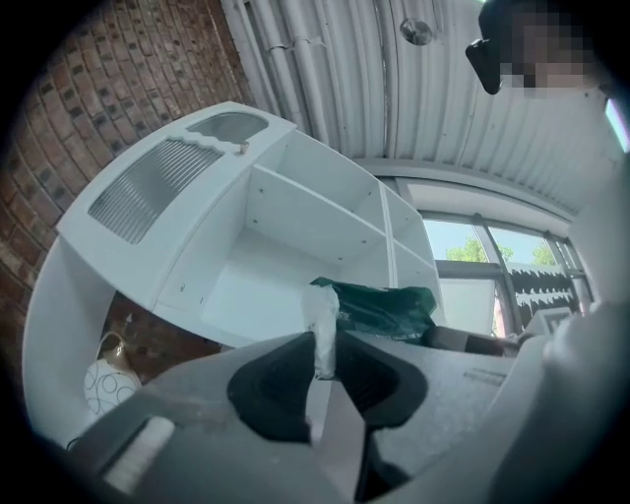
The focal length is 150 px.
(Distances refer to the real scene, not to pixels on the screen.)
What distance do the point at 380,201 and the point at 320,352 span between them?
19.81 inches

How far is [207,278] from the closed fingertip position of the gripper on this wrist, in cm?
30.6

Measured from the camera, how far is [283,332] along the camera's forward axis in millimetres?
382

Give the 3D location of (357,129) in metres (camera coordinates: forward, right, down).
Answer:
(1.082, 0.352, -1.126)

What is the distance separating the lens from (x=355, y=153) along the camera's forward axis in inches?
49.81

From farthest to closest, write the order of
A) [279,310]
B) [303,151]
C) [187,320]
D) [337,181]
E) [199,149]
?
[337,181] > [303,151] > [279,310] > [199,149] > [187,320]

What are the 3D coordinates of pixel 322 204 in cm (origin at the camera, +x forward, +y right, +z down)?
(33.4, 0.9, -11.7)

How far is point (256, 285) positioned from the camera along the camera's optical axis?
1.324 ft

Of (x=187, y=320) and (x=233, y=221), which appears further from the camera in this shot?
(x=233, y=221)

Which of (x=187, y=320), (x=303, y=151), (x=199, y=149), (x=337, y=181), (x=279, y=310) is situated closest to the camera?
(x=187, y=320)

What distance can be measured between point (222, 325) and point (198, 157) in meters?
0.388

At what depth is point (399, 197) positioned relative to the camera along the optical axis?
1.881 feet

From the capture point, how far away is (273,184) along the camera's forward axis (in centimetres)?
30.7

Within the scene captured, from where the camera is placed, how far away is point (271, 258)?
0.457m

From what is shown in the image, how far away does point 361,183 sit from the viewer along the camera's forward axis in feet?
1.846

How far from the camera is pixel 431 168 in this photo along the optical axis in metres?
1.030

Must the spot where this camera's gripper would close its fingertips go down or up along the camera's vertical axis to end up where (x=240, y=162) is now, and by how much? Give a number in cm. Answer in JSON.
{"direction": "up", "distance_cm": 23.2}

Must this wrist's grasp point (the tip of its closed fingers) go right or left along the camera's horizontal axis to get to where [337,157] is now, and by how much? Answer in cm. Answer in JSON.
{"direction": "right", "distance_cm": 6.1}

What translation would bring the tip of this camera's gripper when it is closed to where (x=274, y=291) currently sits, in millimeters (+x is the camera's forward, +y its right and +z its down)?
(309, -138, 57)

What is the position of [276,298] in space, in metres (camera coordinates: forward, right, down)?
(0.413, -0.123, 0.129)

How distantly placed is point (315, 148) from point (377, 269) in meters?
0.473

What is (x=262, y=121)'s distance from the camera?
35.3cm

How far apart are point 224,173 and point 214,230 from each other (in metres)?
0.104

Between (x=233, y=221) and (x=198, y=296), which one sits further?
(x=233, y=221)

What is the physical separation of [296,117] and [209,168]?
3.173ft

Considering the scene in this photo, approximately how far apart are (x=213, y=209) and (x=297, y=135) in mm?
442

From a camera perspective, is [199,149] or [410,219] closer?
[199,149]
